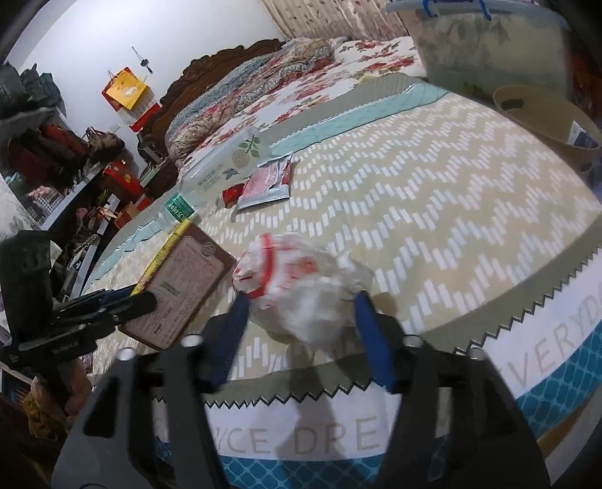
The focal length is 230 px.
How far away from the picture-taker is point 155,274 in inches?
6.45

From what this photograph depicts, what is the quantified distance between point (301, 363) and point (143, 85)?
2.525 metres

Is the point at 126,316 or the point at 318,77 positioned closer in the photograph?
the point at 126,316

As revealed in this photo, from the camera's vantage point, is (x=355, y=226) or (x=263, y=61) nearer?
(x=355, y=226)

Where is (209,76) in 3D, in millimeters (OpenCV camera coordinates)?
(-878, -1587, 1681)

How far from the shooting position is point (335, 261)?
0.117m

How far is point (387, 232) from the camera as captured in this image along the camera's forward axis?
161 mm

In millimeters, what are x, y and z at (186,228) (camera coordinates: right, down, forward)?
(-96, -11, 177)

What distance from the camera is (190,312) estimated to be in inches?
7.50

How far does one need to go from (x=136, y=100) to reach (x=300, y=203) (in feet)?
7.789

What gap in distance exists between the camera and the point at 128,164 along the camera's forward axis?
1.768 m

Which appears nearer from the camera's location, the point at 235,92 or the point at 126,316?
the point at 126,316

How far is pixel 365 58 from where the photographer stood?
887mm

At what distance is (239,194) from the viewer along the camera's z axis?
27.3 centimetres

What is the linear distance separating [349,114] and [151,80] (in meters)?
2.333

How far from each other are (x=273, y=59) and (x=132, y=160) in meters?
1.673

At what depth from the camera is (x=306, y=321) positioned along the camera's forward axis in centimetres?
10.5

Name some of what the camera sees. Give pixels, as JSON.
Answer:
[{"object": "beige waste bin", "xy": [545, 116]}]
